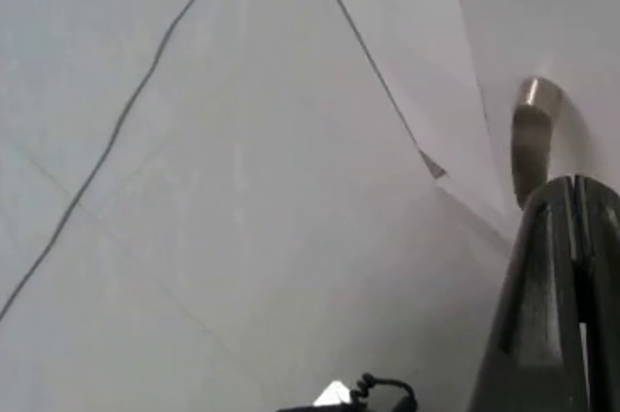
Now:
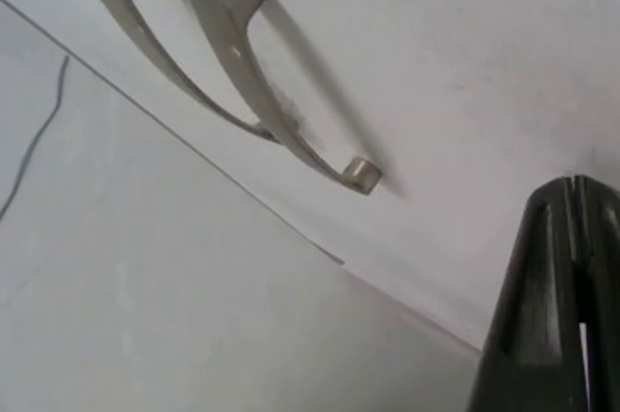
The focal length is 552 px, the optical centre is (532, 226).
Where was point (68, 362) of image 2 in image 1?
[185, 225]
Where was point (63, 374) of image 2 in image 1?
[179, 235]
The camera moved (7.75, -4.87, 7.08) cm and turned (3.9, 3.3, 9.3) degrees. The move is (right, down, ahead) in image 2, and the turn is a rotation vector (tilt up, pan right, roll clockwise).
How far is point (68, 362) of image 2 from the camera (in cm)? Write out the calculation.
Same point in image 1: (185, 225)
Lens distortion: small
With the camera's turn undone = (185, 225) rotated by (-3.9, -3.3, -9.3) degrees = (145, 325)
Parallax in x = 145 - 68 = 77 px
Pixels from centre = 145 - 532 = -387 px
Depth = (focal length · move right - pixels from centre · move ahead) / parallax = (552 · 7.75 - (-387) · 7.08) / 77 = (4278 - (-2739.96)) / 77 = 7017.96 / 77 = 91.1 cm
